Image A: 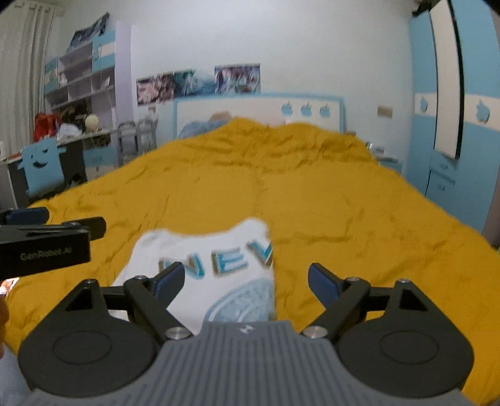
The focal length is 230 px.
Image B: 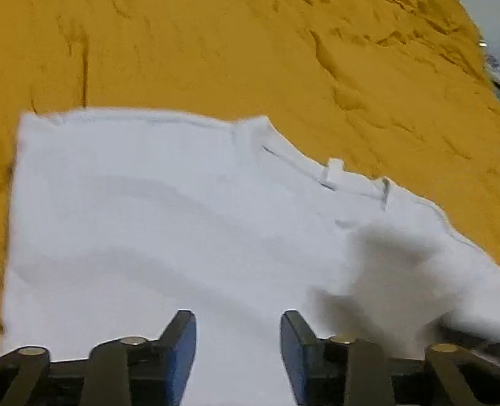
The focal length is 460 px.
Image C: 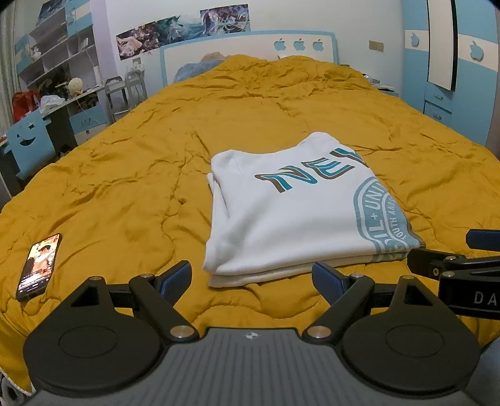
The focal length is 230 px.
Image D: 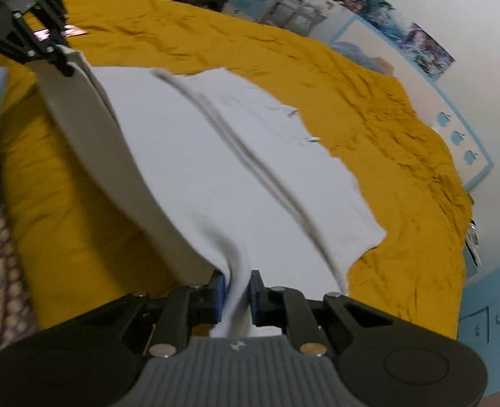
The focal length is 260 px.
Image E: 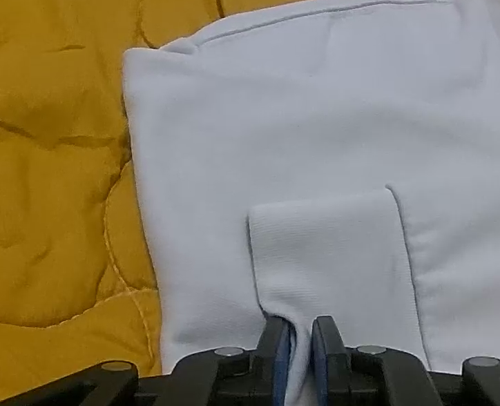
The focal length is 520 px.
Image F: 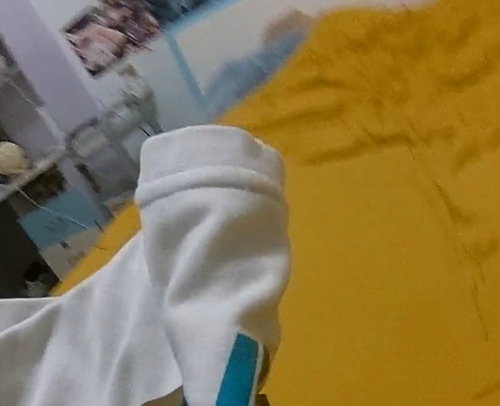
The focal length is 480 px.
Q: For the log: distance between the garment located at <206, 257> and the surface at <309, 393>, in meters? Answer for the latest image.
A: 0.27
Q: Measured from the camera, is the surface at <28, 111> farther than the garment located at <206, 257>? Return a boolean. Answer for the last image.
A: True
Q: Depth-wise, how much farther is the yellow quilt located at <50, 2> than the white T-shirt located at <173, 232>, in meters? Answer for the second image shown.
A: 0.11
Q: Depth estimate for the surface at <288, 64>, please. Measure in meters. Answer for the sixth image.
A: 1.27
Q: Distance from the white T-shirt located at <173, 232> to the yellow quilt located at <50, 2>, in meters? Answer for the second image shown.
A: 0.29
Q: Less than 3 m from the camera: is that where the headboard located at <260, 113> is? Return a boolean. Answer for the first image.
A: True
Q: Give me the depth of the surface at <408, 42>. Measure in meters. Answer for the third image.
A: 1.35
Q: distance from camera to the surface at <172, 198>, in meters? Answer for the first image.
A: 0.72
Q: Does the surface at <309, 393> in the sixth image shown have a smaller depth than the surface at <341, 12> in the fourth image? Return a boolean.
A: True
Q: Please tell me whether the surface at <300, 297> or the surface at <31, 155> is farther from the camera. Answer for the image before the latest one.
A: surface at <31, 155>
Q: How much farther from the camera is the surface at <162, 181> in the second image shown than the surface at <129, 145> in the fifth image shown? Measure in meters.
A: 0.13
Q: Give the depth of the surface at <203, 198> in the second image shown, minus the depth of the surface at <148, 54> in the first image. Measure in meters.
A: -1.48
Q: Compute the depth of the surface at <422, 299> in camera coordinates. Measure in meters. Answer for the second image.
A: 0.38
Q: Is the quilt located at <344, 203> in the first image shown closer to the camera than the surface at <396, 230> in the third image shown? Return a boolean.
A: False
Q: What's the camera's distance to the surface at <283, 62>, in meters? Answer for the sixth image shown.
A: 1.30
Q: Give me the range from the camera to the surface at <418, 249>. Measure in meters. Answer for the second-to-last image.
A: 0.15
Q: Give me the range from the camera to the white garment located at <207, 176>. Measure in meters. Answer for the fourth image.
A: 0.33
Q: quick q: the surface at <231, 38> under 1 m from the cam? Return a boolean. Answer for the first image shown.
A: False
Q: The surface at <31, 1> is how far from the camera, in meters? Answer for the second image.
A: 0.39
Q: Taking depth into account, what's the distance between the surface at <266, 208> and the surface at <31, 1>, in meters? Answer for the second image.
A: 0.31
